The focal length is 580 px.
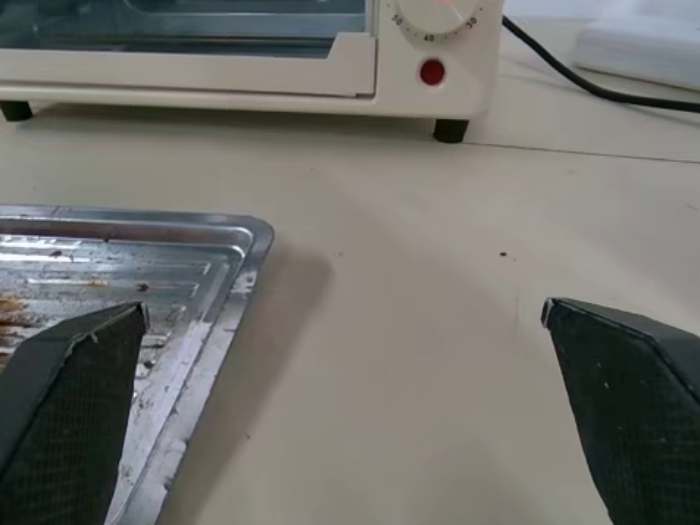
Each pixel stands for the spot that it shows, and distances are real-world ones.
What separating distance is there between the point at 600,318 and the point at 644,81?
0.382 metres

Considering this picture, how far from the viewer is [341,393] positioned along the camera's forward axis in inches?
6.72

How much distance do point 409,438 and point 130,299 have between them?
0.109 metres

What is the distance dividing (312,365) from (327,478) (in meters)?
0.042

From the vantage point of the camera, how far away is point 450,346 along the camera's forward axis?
18.9 cm

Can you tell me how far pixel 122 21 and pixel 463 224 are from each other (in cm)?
34.8

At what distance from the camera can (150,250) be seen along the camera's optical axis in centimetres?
21.9

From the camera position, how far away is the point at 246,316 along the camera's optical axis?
20.0 centimetres

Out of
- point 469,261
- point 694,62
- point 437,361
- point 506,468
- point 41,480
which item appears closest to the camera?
point 41,480

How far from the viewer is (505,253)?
23.6 centimetres

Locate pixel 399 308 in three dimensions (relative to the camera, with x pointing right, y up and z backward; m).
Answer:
(0.017, -0.016, -0.205)

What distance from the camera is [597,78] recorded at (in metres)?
0.417

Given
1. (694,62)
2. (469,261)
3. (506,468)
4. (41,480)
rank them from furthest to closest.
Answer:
(694,62), (469,261), (506,468), (41,480)

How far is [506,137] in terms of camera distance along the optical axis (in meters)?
0.338

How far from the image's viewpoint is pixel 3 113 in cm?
36.2

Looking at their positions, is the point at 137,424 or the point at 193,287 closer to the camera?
the point at 137,424

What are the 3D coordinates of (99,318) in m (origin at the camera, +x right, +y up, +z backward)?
(-0.038, -0.009, -0.085)

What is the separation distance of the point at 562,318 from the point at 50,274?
18.4cm

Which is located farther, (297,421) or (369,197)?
(369,197)

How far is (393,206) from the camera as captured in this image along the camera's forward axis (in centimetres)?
27.0

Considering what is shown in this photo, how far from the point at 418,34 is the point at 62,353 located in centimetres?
25.5

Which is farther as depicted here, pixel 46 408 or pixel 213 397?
pixel 213 397

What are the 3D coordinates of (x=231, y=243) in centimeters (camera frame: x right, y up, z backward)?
(-4.5, 0.7, -21.8)
